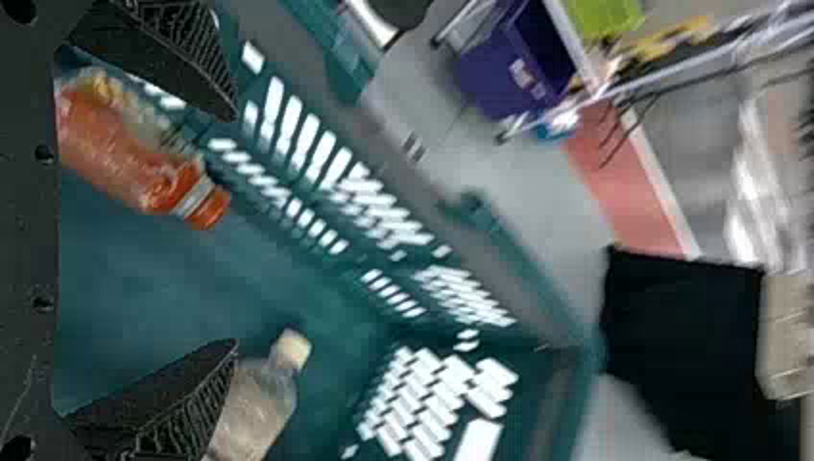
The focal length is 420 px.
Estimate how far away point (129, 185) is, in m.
0.292
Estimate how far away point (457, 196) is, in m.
0.242
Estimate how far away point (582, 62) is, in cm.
156.7
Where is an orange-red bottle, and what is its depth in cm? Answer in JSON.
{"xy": [135, 164], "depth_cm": 28.7}
